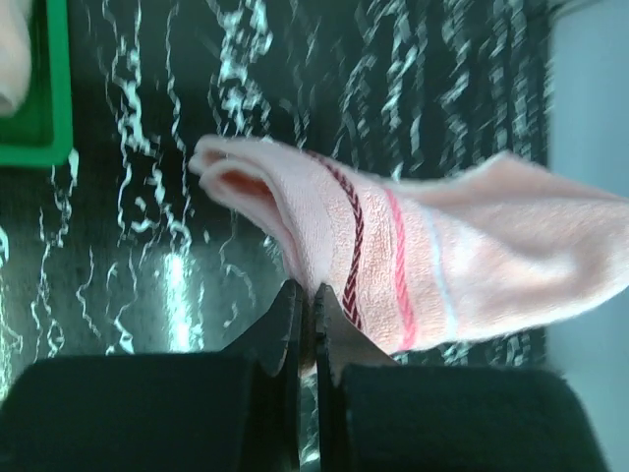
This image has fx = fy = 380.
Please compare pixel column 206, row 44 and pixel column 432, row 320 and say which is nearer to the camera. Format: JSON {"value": "pixel column 432, row 320"}
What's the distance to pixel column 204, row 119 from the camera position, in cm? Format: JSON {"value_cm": 38.2}
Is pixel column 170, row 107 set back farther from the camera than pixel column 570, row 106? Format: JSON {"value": false}
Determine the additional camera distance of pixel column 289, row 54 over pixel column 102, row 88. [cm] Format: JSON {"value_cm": 9.1}
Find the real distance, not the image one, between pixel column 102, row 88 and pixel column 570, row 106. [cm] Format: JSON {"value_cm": 78.9}
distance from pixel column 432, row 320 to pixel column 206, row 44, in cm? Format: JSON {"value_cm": 34.5}
